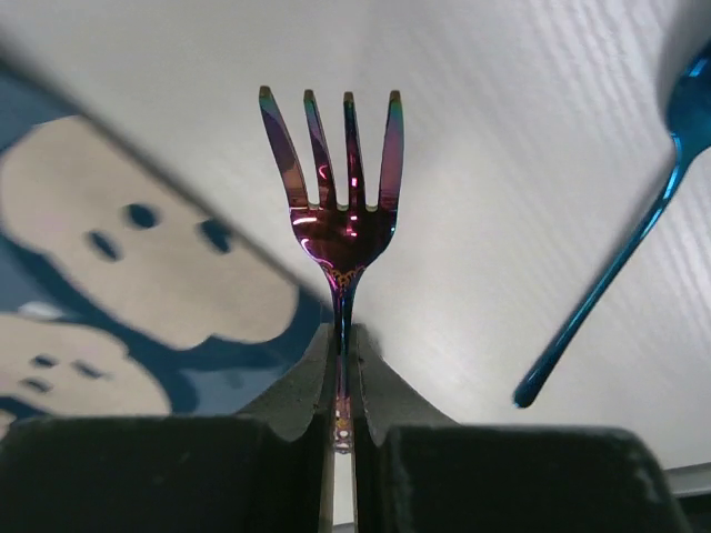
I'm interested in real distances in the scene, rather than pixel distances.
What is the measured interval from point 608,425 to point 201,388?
25.1cm

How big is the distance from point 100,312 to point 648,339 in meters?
0.288

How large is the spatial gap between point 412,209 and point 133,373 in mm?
221

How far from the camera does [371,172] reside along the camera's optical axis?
0.543 ft

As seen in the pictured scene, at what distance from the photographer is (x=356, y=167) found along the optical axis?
0.376 ft

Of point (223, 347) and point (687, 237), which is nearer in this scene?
point (687, 237)

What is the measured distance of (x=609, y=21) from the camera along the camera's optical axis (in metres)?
0.126

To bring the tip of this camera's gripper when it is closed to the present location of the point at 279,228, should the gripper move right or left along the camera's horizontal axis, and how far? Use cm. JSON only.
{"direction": "left", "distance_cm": 3.0}

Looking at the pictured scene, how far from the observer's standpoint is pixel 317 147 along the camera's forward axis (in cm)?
11.7

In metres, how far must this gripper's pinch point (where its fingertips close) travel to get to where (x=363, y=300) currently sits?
0.064

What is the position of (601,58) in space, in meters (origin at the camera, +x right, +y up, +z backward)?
(0.076, 0.065, -0.132)

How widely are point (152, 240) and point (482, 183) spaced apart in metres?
0.151

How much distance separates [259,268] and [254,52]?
96 millimetres

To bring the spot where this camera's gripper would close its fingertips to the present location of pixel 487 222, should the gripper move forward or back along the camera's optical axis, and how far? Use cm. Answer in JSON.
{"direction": "forward", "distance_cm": 2.6}

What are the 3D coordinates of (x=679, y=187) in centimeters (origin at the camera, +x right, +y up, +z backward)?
(11.7, 3.0, -15.5)

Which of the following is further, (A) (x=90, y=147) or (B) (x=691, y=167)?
(A) (x=90, y=147)

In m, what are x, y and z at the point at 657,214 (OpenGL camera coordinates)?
(0.114, 0.021, -0.163)

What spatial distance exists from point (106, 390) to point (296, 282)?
0.191 m

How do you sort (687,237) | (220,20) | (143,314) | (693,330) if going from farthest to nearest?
(143,314) > (693,330) > (687,237) > (220,20)

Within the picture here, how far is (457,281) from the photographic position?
0.197 m

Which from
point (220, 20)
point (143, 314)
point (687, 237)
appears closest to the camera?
point (220, 20)

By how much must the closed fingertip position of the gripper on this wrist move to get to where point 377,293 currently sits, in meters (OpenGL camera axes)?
(0.014, 0.009, -0.060)

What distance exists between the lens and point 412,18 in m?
0.133

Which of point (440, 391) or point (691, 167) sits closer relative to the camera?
point (691, 167)

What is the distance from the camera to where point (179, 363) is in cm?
27.0

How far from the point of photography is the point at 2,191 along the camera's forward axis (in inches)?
7.84

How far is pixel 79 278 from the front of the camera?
0.231 metres
